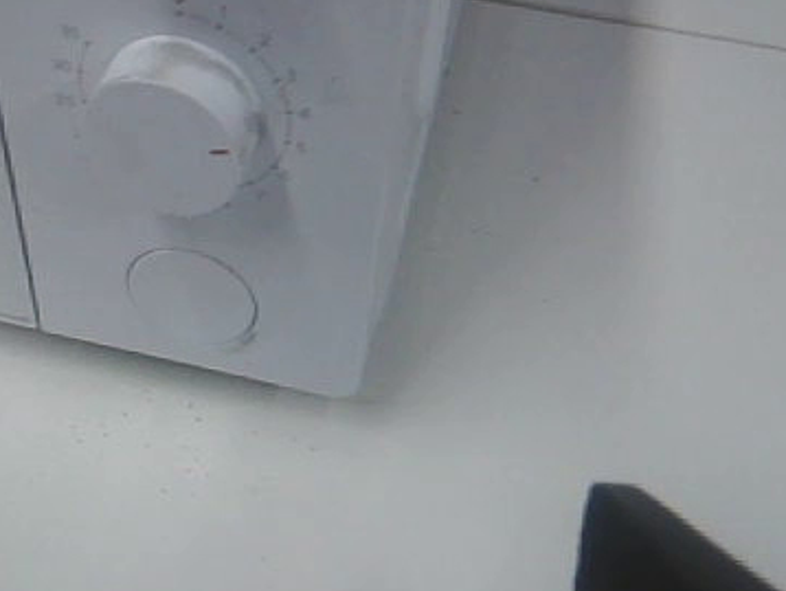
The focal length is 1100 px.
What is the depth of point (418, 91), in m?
0.273
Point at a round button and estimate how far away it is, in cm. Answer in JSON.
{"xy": [194, 302], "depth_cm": 28.3}
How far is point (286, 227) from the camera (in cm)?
25.7
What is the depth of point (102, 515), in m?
0.288
